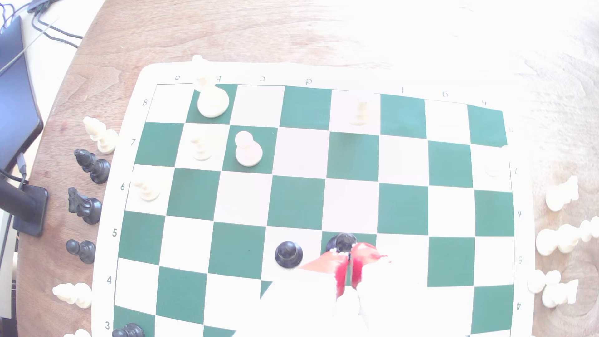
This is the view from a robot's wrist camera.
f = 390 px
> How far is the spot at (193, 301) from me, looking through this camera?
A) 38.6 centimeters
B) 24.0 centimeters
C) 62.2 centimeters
B
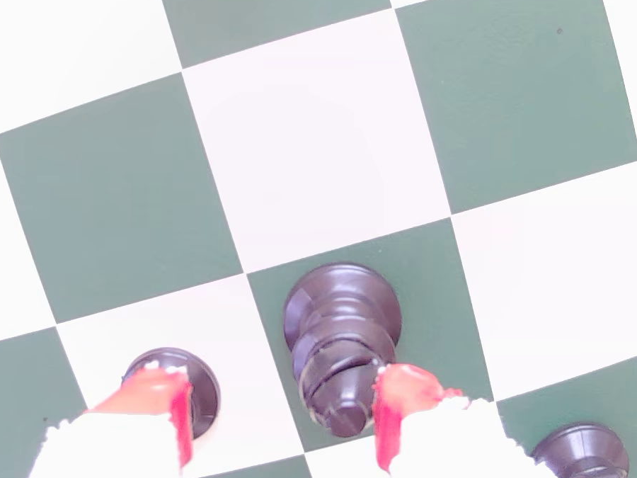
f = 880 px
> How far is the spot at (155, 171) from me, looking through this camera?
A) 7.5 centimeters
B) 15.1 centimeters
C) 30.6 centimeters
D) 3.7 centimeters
B
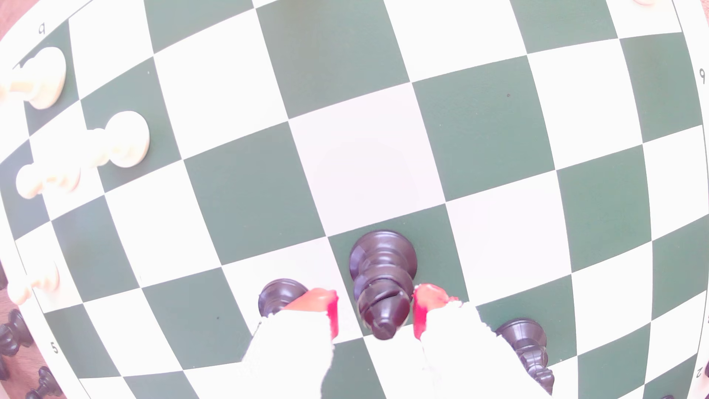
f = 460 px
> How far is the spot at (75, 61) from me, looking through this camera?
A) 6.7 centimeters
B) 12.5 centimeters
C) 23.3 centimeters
B
